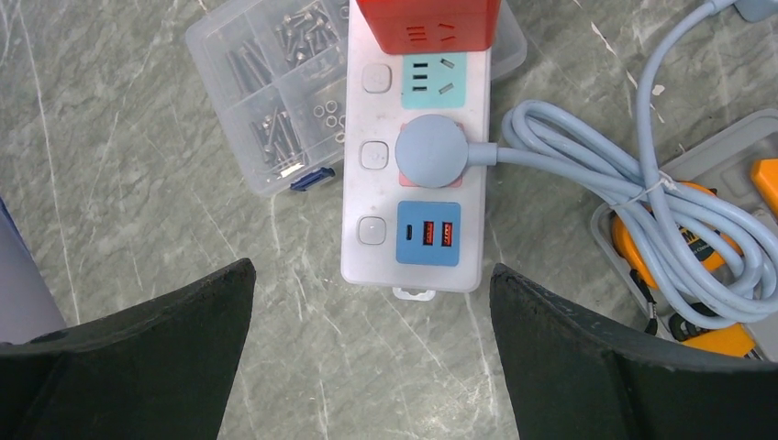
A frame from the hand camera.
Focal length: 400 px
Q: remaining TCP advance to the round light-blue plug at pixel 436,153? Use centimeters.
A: 6.8 cm.
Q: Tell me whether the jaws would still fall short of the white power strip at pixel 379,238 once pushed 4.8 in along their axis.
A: No.
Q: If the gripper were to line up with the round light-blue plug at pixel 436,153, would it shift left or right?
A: Right.
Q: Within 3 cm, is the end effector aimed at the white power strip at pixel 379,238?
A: No.
